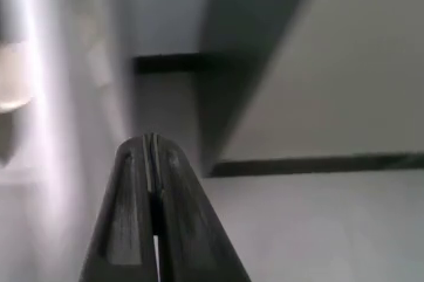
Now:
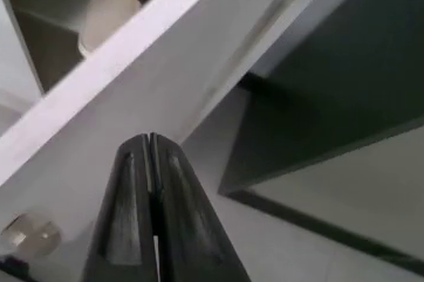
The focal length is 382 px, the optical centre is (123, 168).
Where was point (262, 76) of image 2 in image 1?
[194, 52]
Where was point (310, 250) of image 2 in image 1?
[318, 191]
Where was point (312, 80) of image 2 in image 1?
[221, 34]
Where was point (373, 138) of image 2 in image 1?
[269, 58]
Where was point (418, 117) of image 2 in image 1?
[285, 20]
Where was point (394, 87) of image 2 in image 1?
[264, 4]
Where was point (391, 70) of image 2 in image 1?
out of view
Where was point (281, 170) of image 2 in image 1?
[230, 127]
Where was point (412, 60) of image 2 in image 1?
out of view
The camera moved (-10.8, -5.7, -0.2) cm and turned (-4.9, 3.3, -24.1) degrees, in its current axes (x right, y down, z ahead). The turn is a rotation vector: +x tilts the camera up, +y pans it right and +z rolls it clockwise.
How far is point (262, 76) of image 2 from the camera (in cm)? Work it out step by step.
Same point in image 1: (194, 52)
Lens distortion: small
Without the rotation = (194, 52) rotated by (4.9, -3.3, 24.1) degrees = (222, 54)
Parallax in x = 222 - 262 = -40 px
Pixels from centre = 222 - 123 = 99 px
Depth = (focal length * move right - pixels from centre * move ahead) / parallax = (382 * (-10.8) - 99 * (-0.2)) / (-40) = (-4125.6 - (-19.8)) / (-40) = -4105.8 / (-40) = 102.6 cm
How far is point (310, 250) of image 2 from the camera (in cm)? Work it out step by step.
Same point in image 1: (318, 191)
Lens distortion: small
Without the rotation = (318, 191) rotated by (4.9, -3.3, 24.1) degrees = (271, 229)
Parallax in x = 271 - 310 = -39 px
Pixels from centre = 271 - 123 = 148 px
Depth = (focal length * move right - pixels from centre * move ahead) / parallax = (382 * (-10.8) - 148 * (-0.2)) / (-39) = (-4125.6 - (-29.6)) / (-39) = -4096 / (-39) = 105.0 cm
